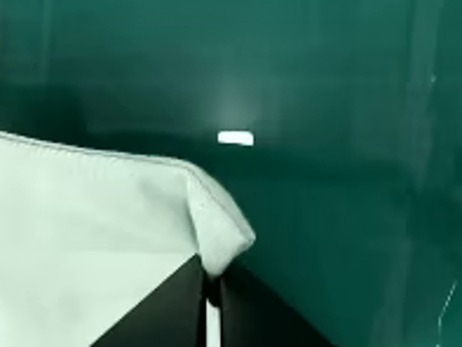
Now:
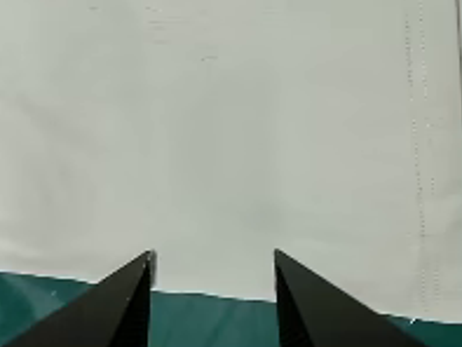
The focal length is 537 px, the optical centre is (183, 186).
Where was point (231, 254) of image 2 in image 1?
out of view
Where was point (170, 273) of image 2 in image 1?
out of view
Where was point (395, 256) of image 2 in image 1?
out of view
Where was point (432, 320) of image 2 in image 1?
out of view
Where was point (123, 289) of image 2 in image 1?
on the gripper
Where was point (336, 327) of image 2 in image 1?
on the gripper
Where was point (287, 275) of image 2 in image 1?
on the gripper
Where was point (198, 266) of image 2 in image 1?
out of view
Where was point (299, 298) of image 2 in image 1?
on the gripper
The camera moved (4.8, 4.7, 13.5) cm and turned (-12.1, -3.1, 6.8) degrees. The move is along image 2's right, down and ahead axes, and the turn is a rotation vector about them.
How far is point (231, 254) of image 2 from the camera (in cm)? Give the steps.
Match in image 1: out of view, so can't triangulate
Estimated depth ≈ 32.7 cm
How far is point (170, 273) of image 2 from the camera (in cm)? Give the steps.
Match in image 1: out of view, so can't triangulate
Estimated depth ≈ 35.0 cm
